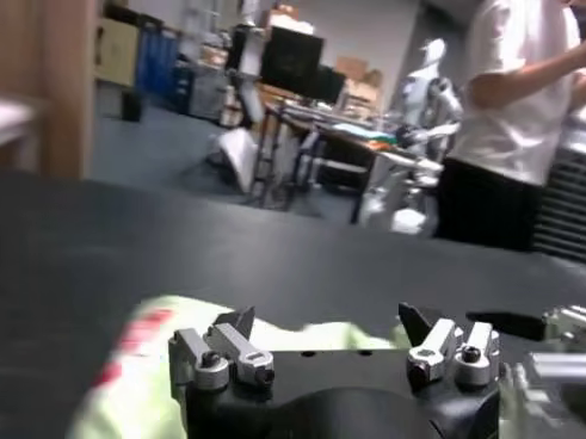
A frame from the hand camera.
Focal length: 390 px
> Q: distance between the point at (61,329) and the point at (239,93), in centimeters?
My estimate is 371.8 cm.
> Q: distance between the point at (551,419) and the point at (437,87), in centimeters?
My estimate is 271.7 cm.
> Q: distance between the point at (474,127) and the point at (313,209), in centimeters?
My estimate is 236.0 cm.
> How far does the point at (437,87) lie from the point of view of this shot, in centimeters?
Roughly 259.2 cm from the viewpoint.
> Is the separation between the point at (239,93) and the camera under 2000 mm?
no
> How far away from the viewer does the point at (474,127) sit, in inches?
The point at (474,127) sits about 43.1 in away.
